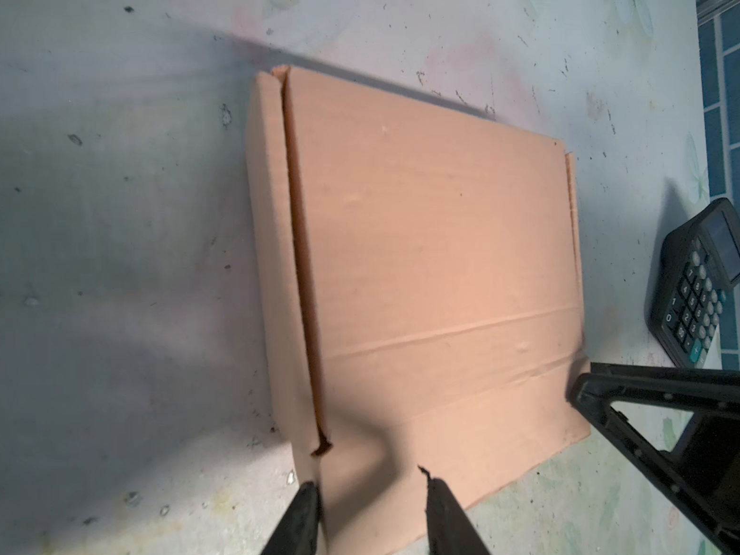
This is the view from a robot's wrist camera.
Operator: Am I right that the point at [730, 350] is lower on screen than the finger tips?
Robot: No
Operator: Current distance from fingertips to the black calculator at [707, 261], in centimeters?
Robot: 44.0 cm
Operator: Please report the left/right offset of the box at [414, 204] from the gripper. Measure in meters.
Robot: Right 0.016 m
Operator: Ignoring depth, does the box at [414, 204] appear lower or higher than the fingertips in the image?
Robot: Higher
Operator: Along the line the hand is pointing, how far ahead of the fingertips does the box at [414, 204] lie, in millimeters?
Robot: 55 mm
